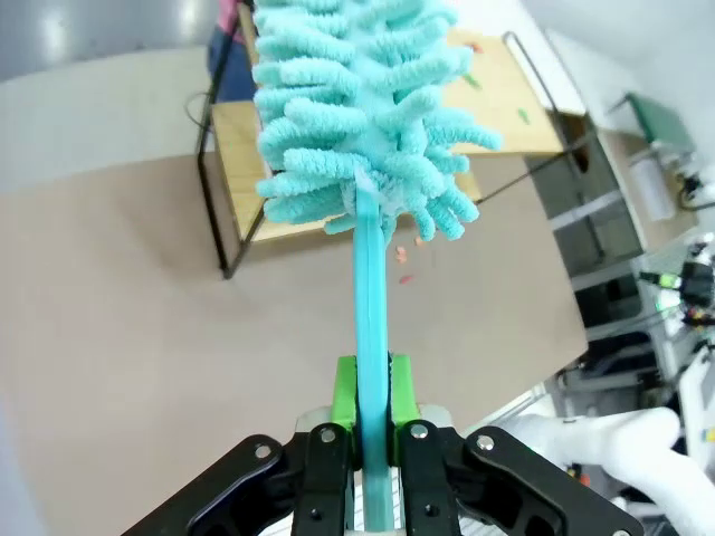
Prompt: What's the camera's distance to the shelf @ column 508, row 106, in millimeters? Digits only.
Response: 455

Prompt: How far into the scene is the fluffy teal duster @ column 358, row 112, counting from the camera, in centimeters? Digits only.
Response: 11.3

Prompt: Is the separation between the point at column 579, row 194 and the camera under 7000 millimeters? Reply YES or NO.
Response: YES.

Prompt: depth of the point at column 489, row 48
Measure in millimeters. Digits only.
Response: 483

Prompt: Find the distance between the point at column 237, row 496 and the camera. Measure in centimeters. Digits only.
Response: 8.6

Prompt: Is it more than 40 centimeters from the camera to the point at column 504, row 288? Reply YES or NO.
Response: YES.

